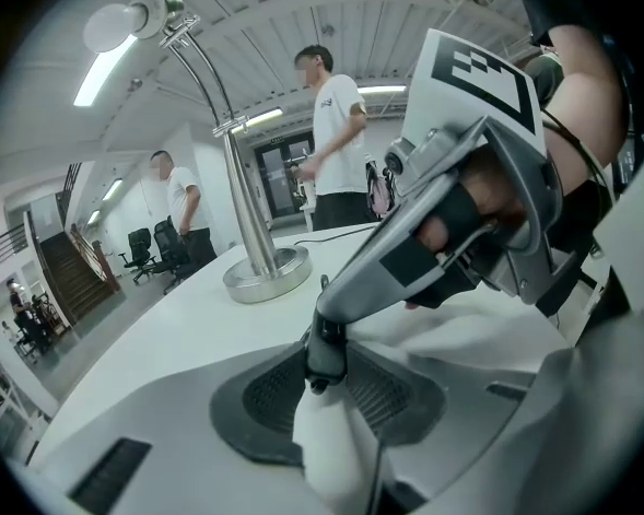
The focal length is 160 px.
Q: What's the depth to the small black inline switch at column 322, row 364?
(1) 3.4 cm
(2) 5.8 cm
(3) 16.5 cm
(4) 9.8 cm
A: (4)
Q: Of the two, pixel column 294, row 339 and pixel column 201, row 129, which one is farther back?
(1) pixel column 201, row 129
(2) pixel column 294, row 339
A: (1)
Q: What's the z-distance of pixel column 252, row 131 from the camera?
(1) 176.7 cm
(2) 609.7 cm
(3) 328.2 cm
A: (3)
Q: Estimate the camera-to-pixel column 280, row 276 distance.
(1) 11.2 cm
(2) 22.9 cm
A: (2)
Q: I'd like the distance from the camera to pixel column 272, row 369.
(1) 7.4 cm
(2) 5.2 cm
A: (1)
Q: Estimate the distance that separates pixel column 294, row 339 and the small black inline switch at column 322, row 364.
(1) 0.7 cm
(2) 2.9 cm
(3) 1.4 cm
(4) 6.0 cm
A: (4)
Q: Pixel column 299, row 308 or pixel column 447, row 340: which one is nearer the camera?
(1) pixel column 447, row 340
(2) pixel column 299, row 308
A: (1)
